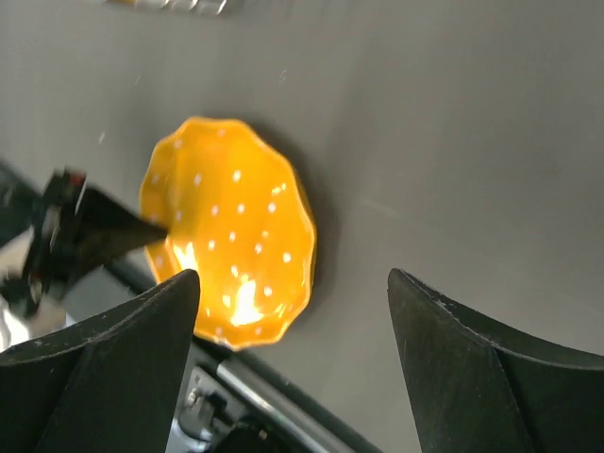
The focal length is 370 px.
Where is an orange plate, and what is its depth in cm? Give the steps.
Pixel: (227, 195)
Endpoints: (216, 121), (243, 347)
Apparent size = sqrt((243 - 216)^2 + (347 - 121)^2) = 228 px
Physical size ≈ 19.1 cm
Depth = focal length * physical size / apparent size = 370 * 19.1 / 228 = 31.0 cm
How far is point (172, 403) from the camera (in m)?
0.118
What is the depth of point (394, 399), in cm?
27.6
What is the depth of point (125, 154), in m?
0.388
